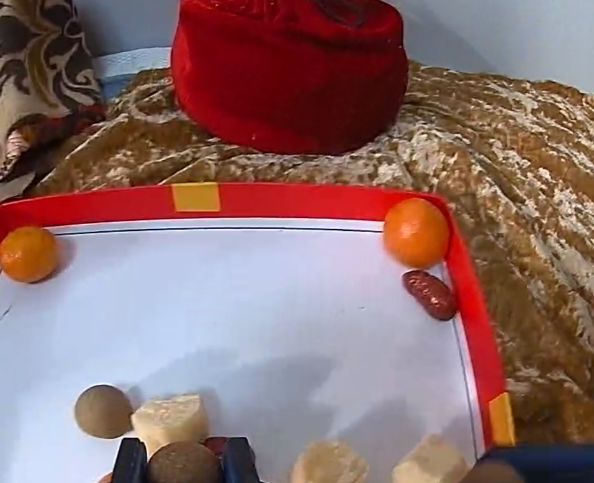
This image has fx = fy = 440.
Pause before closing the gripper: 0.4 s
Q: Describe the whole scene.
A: A white tray with a red rim sits on a brown patterned velvety cloth, with a red fabric object behind it. On the tray are round orange fruits, a dark red wrinkled date-like item, pale chunky pieces and a brown ball. The gripper at the bottom edge appears to be holding another round brown object.
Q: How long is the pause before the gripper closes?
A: The pause before the gripper closes is 0.4 s.
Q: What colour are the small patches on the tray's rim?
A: Yellow
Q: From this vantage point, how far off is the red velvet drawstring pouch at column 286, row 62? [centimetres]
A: 25.1 cm
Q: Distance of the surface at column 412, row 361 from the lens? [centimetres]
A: 19.1 cm
